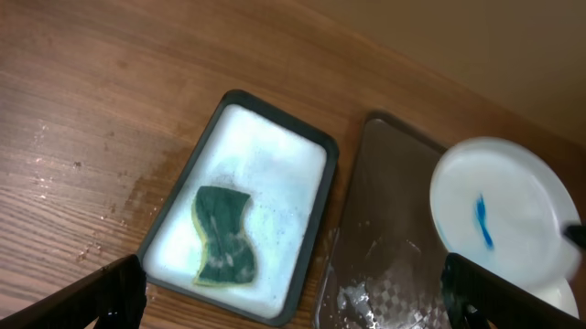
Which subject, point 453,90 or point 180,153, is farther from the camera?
point 453,90

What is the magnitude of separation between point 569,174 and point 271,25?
79.7 cm

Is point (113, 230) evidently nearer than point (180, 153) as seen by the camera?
Yes

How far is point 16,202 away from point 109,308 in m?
0.340

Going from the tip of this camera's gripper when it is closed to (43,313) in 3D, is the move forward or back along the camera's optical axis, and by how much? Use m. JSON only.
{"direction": "back", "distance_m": 0.035}

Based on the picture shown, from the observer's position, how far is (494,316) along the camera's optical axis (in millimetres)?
71

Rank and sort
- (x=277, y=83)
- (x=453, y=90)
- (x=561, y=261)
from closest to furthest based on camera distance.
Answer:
1. (x=561, y=261)
2. (x=277, y=83)
3. (x=453, y=90)

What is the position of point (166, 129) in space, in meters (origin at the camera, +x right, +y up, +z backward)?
(-0.173, 0.049, -0.402)

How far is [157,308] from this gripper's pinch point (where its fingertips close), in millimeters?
302

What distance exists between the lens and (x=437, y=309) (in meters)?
0.453

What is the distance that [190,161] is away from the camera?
39.4 cm

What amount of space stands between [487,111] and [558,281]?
460 millimetres

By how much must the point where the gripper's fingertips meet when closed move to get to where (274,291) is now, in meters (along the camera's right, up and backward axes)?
(-0.024, -0.125, -0.277)

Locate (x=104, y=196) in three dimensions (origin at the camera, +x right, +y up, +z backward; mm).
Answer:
(-222, -36, -346)

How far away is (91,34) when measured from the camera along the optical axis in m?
0.411

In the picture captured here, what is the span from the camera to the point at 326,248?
1.389 feet

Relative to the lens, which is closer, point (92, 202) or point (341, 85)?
point (92, 202)

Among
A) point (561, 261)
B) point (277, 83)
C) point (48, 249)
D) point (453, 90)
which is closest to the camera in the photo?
point (48, 249)

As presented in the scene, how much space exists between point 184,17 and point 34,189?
32.7 centimetres

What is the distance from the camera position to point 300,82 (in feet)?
1.698

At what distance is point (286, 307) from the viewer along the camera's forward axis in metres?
0.372

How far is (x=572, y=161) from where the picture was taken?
0.756 metres

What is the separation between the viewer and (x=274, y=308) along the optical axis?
366 millimetres

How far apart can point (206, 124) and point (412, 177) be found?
1.190ft

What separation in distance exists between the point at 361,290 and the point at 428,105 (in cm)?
41.0

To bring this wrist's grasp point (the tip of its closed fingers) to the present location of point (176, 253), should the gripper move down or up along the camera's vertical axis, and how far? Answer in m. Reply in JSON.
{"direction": "down", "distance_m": 0.070}

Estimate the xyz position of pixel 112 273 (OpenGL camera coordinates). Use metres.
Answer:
(-0.049, -0.029, -0.080)
